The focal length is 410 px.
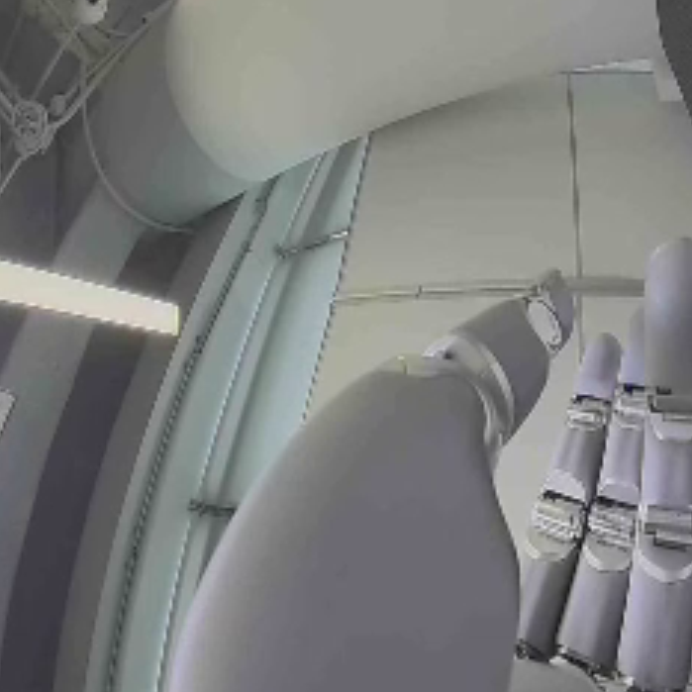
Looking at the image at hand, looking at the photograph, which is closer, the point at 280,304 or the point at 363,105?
the point at 363,105

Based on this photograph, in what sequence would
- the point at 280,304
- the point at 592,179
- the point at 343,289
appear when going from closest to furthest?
the point at 592,179 < the point at 343,289 < the point at 280,304

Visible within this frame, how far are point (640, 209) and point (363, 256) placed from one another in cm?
95.3

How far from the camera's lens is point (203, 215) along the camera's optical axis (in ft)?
7.109

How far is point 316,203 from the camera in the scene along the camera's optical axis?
238.1 centimetres

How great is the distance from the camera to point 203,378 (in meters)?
1.939

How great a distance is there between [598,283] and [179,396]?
1.719 metres

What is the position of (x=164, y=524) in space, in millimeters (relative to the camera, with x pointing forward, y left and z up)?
(1663, 817, -575)

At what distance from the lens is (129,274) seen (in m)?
1.995

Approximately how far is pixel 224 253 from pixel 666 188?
1912 mm

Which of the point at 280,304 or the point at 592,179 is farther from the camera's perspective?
the point at 280,304

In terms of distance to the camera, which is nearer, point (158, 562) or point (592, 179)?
point (592, 179)

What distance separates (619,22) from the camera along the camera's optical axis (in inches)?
35.26

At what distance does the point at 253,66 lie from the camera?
140.3 cm

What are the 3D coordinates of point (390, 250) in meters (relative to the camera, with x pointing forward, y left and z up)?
(1.445, -0.151, 0.272)

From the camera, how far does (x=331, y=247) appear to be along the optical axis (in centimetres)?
209.2

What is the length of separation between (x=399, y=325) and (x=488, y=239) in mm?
365

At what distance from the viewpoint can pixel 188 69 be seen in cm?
145.4

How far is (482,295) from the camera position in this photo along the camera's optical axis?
1.155 meters

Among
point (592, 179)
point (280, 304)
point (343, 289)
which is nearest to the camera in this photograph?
point (592, 179)

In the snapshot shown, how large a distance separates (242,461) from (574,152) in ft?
5.546

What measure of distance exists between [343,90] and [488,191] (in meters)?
0.599

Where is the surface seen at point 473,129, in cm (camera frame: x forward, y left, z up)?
(151.5, -47.1, 71.4)
